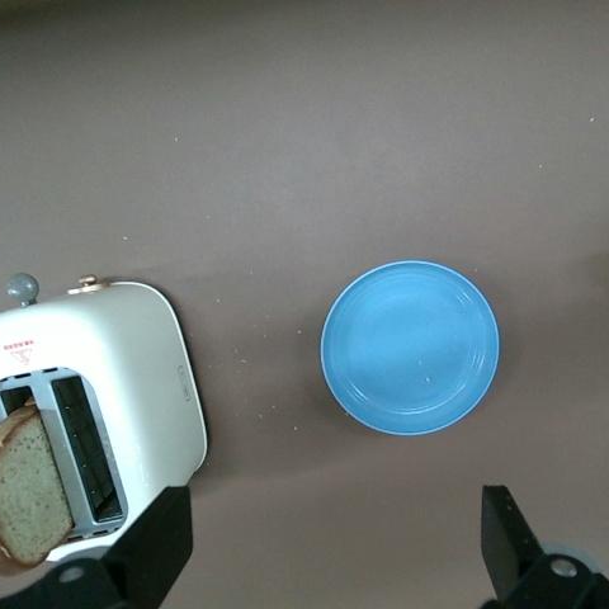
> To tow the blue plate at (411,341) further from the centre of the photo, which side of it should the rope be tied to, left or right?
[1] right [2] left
1
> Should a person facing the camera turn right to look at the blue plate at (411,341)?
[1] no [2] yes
1
